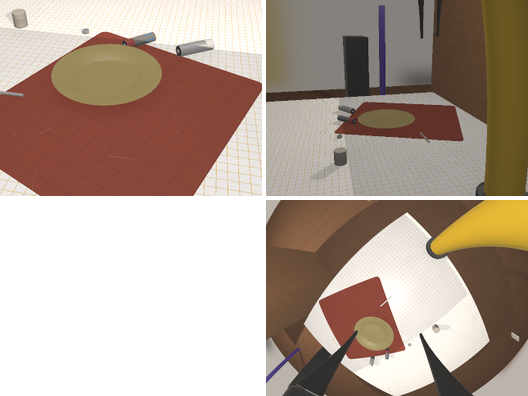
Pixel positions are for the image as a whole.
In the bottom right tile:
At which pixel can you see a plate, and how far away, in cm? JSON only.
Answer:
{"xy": [374, 333], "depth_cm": 45.4}

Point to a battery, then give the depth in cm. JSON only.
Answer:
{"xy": [387, 354], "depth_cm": 46.3}

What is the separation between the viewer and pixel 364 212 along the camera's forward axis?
1.091m

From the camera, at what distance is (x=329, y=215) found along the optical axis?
42.47 inches

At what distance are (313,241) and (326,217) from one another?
42.5cm

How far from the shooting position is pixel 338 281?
41.0 cm

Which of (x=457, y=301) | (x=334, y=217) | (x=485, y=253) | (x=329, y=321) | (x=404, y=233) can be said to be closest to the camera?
(x=404, y=233)

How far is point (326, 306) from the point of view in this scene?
43.6cm

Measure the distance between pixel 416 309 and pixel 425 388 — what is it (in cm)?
255.2

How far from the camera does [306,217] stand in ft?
3.438

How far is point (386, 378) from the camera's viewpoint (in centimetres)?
53.6

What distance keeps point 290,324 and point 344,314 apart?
1.379 metres

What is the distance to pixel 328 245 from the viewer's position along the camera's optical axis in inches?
46.97

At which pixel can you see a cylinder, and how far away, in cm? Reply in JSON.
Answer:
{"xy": [435, 328], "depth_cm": 41.4}

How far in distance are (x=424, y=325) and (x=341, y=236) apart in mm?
1487

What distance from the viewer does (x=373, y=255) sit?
15.19 inches

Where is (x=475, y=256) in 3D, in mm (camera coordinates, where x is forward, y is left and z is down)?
(1185, -1138, -604)

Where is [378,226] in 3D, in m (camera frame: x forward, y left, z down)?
(1.143, 0.236, -0.913)

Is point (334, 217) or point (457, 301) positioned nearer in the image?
point (457, 301)

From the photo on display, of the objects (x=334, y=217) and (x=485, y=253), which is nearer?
(x=334, y=217)
